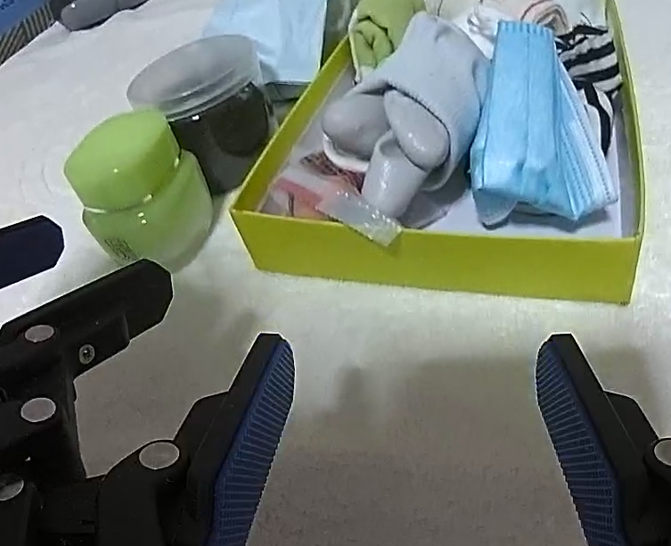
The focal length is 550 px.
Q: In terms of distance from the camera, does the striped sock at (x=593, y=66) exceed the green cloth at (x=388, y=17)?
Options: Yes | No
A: No
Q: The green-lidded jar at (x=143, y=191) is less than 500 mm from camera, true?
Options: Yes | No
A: Yes
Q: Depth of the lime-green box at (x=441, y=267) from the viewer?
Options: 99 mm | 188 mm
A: 188 mm
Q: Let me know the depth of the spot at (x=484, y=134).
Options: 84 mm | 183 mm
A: 183 mm
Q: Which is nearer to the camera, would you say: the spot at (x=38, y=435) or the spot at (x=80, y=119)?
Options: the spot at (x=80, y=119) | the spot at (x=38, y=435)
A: the spot at (x=38, y=435)
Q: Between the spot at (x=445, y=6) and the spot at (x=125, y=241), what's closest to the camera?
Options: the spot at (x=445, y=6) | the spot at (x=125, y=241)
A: the spot at (x=125, y=241)
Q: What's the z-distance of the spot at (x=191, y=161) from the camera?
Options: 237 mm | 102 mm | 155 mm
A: 237 mm
